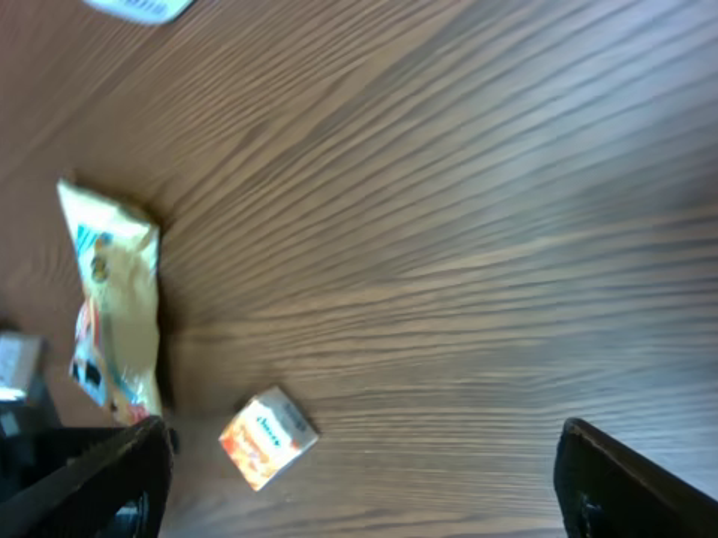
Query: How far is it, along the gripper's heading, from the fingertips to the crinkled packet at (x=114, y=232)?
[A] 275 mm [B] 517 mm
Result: A
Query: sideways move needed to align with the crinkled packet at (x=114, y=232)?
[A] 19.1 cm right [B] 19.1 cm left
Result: B
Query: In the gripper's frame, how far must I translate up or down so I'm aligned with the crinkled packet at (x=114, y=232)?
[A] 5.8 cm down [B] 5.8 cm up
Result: A
